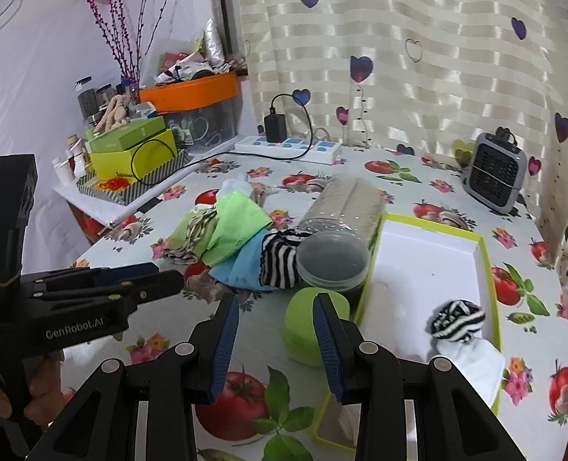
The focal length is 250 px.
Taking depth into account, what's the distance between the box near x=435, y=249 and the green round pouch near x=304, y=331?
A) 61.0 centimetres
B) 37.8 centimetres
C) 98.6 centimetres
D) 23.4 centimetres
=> D
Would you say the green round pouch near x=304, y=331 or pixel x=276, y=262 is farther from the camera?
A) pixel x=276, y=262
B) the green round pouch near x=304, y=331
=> A
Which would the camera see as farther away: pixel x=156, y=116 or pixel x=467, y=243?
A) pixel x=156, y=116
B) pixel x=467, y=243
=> A
